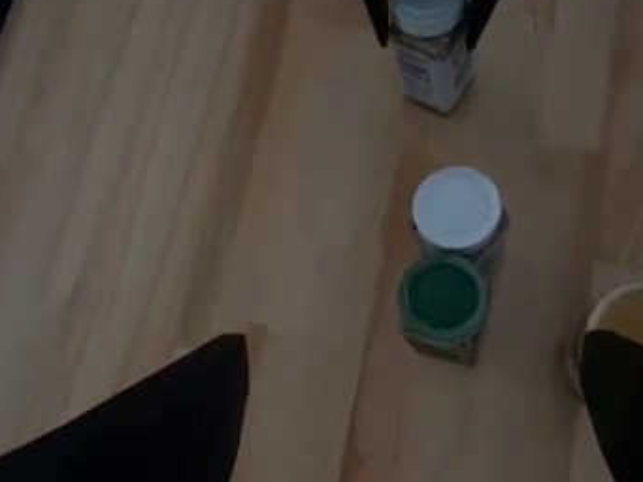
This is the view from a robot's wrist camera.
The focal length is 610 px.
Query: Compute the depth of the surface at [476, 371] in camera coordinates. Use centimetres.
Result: The surface at [476, 371] sits about 38.5 centimetres away.
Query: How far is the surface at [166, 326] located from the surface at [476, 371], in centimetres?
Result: Around 22.2 centimetres.
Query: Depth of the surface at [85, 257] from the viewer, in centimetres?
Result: About 48.6 centimetres from the camera.
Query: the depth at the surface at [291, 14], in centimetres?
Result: It's about 50.3 centimetres away.
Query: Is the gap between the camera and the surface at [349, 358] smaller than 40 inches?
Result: Yes.
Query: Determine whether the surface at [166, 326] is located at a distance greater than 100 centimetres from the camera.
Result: No.
